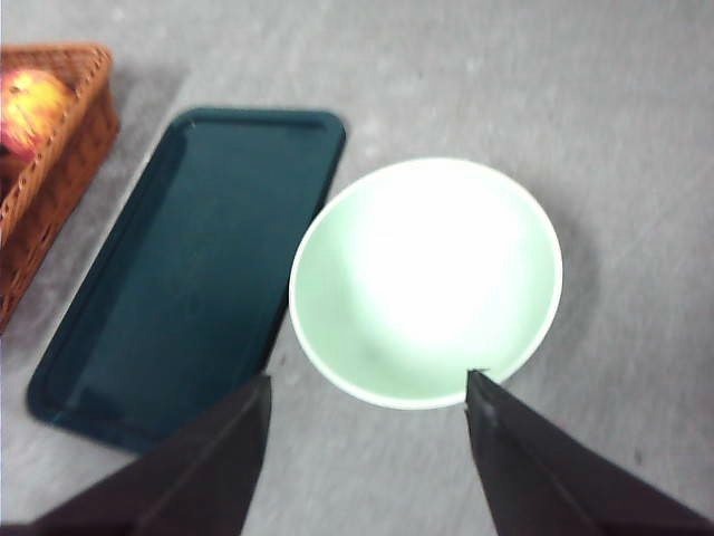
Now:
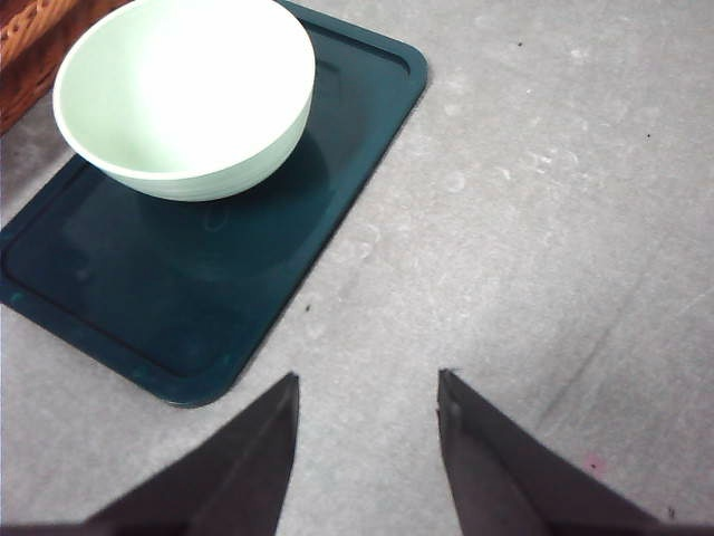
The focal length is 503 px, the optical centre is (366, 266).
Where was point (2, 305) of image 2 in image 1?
[47, 427]
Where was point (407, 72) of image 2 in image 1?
[325, 133]
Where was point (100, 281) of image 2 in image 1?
[117, 387]
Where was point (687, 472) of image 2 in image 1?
[645, 419]
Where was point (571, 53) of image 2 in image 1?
[467, 67]
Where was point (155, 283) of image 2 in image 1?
[158, 376]
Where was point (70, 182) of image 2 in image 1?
[81, 312]
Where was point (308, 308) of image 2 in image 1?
[283, 362]
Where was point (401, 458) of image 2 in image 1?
[382, 472]
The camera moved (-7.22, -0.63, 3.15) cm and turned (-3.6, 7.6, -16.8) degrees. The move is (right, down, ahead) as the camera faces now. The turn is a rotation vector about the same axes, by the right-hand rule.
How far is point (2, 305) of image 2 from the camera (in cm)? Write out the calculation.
In image 1: (47, 427)
Lens distortion: small
Without the rotation = (47, 427) rotated by (3.6, -7.6, 16.8) degrees = (-83, 291)
Parallax in x = -83 − 2 = -85 px
Pixels from centre = -83 − 366 = -449 px
Depth = (focal length × move right − pixels from centre × move ahead) ÷ parallax = (503 × (-7.22) − (-449) × 3.15) ÷ (-85) = (-3631.66 − (-1414.35)) ÷ (-85) = -2217.31 ÷ (-85) = 26.1 cm
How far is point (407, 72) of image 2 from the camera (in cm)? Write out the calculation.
In image 1: (325, 133)
Lens distortion: small
Without the rotation = (325, 133) rotated by (3.6, -7.6, 16.8) degrees = (303, 80)
Parallax in x = 303 − 407 = -104 px
Pixels from centre = 303 − 366 = -63 px
Depth = (focal length × move right − pixels from centre × move ahead) ÷ parallax = (503 × (-7.22) − (-63) × 3.15) ÷ (-104) = (-3631.66 − (-198.45)) ÷ (-104) = -3433.21 ÷ (-104) = 33.0 cm
